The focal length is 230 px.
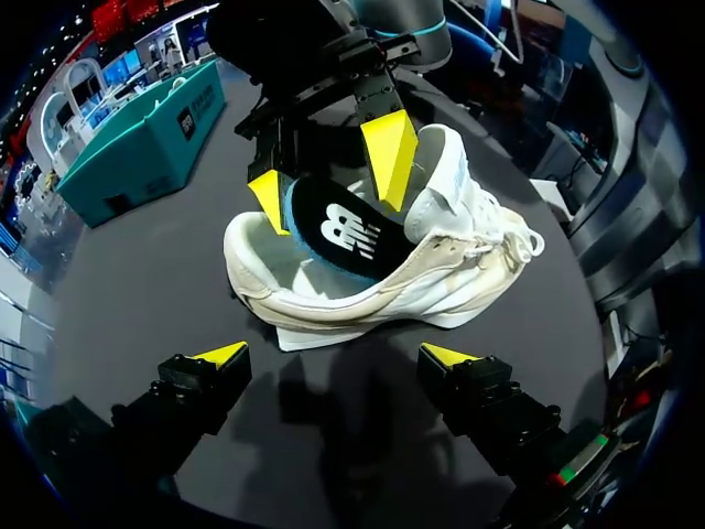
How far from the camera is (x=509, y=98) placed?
7.284 feet

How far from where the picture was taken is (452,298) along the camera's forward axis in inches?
6.35

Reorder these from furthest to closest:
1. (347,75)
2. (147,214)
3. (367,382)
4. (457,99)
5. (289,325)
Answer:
(457,99) → (147,214) → (367,382) → (289,325) → (347,75)

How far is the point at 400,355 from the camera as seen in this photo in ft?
0.627

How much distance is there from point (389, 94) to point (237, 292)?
137 millimetres

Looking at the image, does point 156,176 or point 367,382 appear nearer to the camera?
point 367,382

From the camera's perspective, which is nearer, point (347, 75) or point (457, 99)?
point (347, 75)

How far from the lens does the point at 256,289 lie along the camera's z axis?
119 mm

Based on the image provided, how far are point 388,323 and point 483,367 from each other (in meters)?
0.139

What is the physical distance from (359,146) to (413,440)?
15.10 inches

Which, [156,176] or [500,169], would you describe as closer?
[156,176]

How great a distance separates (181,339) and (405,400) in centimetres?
22.8

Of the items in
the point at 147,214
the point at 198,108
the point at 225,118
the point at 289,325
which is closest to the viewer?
the point at 289,325

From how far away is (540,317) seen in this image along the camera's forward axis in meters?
0.199

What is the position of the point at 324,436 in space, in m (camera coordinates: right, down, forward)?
(-0.016, 0.147, 0.156)

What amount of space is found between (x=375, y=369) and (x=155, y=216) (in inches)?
14.65

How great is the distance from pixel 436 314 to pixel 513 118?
3.846m

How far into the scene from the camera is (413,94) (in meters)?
0.470

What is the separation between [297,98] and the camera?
4.73 inches

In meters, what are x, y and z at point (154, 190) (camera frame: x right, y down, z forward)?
(-0.309, -0.119, 0.276)

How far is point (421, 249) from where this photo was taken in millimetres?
114

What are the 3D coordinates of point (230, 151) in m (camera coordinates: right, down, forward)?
(-0.195, -0.192, 0.338)

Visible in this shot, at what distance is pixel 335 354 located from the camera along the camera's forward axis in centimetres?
19.3
